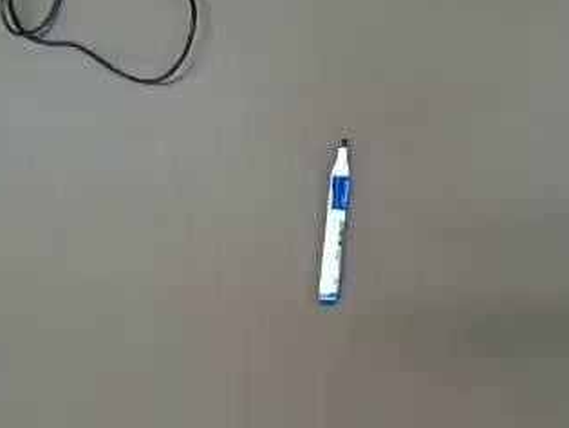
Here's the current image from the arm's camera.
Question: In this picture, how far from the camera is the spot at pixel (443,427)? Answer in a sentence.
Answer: I'd say 0.591 metres.

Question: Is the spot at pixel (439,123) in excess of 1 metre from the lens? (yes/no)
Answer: no

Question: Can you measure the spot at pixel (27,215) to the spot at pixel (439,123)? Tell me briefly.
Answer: Around 0.357 metres, point to point.

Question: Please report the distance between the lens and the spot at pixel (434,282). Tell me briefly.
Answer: Close to 0.585 metres.

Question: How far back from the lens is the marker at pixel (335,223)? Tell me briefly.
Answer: 0.576 metres.

